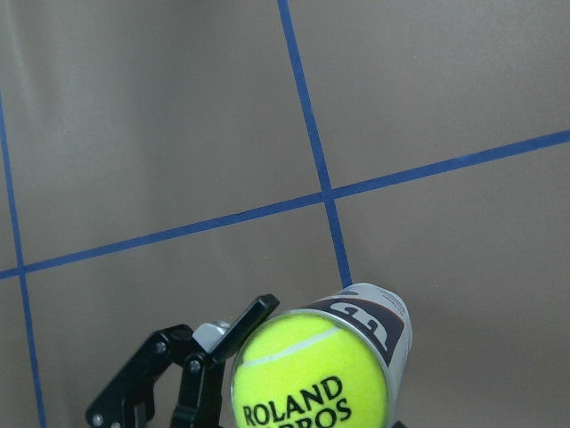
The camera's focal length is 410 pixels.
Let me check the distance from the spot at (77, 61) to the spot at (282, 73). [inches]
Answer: 10.5 inches
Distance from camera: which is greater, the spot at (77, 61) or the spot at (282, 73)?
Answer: the spot at (77, 61)
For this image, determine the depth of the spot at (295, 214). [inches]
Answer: 16.1 inches
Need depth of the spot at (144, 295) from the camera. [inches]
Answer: 18.1 inches
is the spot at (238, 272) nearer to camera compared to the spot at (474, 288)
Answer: no
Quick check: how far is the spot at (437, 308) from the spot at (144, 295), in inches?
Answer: 12.1 inches
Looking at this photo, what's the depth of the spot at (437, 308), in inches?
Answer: 14.4 inches
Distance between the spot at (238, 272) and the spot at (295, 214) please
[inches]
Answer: 3.4 inches
